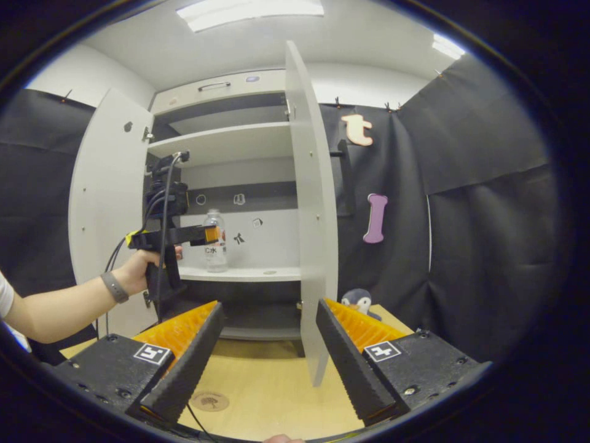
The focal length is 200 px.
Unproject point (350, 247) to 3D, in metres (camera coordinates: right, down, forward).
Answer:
(0.303, 0.158, 1.038)

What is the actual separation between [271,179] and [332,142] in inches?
21.34

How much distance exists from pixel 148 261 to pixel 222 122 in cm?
64.6

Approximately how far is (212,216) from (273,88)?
1.624ft

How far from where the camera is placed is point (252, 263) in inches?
29.28

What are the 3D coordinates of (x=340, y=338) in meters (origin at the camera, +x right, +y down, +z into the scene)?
(0.029, 0.075, 0.093)

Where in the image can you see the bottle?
(215,248)

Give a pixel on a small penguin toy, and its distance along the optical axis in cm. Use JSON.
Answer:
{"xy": [358, 299], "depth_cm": 62.7}

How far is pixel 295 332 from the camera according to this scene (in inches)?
18.85

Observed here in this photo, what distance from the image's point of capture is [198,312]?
114 millimetres

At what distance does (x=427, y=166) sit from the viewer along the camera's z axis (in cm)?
95.1

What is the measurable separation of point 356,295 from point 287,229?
0.383 metres

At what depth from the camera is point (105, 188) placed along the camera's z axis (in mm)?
294

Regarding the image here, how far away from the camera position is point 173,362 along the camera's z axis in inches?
2.17

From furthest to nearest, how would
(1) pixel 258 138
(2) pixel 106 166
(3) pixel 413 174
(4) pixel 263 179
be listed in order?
(3) pixel 413 174 > (4) pixel 263 179 > (1) pixel 258 138 > (2) pixel 106 166

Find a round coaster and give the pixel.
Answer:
(209, 401)

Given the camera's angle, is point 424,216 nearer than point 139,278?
No

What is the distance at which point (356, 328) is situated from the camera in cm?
10.2

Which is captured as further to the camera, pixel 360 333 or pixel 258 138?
pixel 258 138

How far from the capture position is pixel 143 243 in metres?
0.221
